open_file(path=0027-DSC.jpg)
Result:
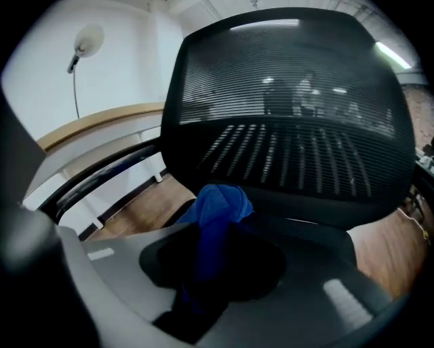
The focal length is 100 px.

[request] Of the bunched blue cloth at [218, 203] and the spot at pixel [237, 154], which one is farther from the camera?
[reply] spot at pixel [237, 154]
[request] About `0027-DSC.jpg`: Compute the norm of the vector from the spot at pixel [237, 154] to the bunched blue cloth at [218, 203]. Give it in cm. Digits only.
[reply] 9.7
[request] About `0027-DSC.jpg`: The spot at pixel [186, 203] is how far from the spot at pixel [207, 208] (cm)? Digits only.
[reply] 23.4
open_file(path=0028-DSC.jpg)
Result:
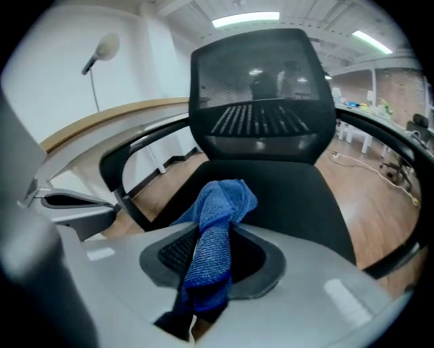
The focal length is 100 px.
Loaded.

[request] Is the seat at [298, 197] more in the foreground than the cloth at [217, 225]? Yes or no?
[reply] No.
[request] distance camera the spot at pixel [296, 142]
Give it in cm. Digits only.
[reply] 27.5
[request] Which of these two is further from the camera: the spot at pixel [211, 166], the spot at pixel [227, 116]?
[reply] spot at pixel [211, 166]
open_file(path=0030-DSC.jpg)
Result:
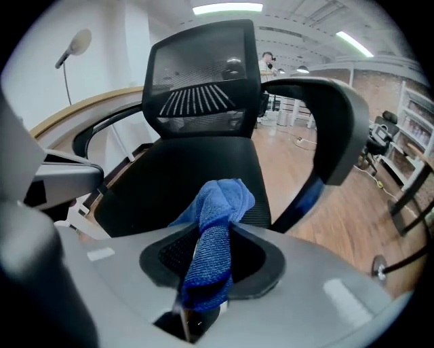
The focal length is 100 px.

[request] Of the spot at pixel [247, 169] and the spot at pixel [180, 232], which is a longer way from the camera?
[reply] spot at pixel [247, 169]
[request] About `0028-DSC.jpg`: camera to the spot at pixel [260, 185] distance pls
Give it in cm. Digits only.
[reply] 28.8
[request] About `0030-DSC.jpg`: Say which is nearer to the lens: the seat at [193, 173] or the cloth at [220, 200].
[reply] cloth
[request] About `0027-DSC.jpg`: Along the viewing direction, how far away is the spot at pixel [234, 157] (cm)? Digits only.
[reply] 17.1
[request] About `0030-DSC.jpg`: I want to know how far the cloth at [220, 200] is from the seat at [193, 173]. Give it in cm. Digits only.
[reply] 19.1
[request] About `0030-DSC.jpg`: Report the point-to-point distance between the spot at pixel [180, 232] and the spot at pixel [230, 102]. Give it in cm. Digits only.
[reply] 38.5
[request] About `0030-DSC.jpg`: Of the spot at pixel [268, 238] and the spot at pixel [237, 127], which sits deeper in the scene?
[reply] spot at pixel [237, 127]
